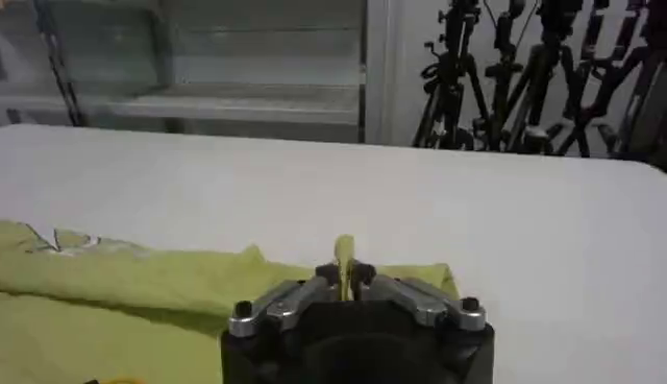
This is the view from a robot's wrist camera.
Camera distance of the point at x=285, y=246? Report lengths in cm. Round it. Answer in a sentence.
The z-distance from the camera to the point at x=285, y=246 is 34cm.
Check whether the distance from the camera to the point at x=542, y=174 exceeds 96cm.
No.
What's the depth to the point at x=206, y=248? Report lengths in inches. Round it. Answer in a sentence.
Relative to the camera, the point at x=206, y=248 sits at a depth of 13in.
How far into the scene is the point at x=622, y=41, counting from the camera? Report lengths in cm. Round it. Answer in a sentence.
The camera sees the point at x=622, y=41 at a depth of 108cm.
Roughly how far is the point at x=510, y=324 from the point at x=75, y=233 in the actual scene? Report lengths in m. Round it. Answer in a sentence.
In the real scene, the point at x=510, y=324 and the point at x=75, y=233 are separated by 0.40m, point to point.
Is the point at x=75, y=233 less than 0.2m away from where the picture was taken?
No.
